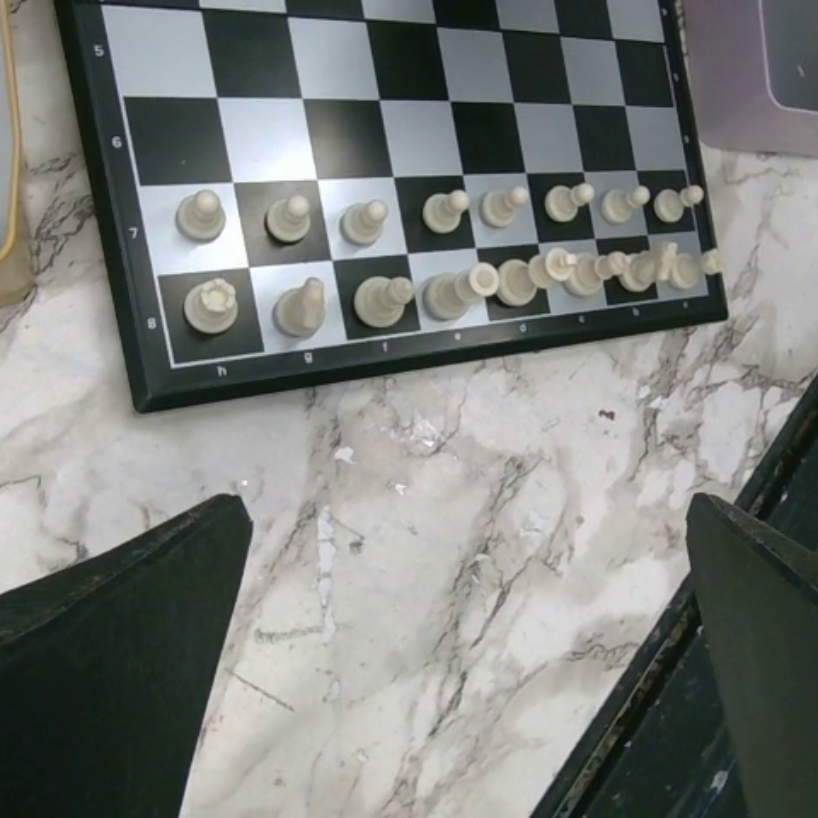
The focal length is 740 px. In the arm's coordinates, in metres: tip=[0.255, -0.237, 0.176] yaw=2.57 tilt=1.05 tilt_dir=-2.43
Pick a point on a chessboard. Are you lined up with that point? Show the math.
Chessboard: at (280, 111)
Spot straight below the gripper: (298, 505)
Offset right in the picture ≈ -0.016 m
Offset up in the picture ≈ 0.148 m
Picture right, in the arm's axes = (cos(yaw), sin(yaw)) = (cos(2.57), sin(2.57)) = (-0.841, 0.541)
Picture up, in the arm's axes = (-sin(yaw), cos(yaw)) = (-0.541, -0.841)
Move = offset right × picture right + offset up × picture up = -0.016 × (-0.841, 0.541) + 0.148 × (-0.541, -0.841) = (-0.067, -0.133) m
Target = tip + move = (0.255, -0.237) + (-0.067, -0.133) = (0.188, -0.370) m
Length of the move = √((-0.067)² + (-0.133)²) = 0.149 m
Lined up (within 0.02 m)? 0.149 ≥ 0.02, so no
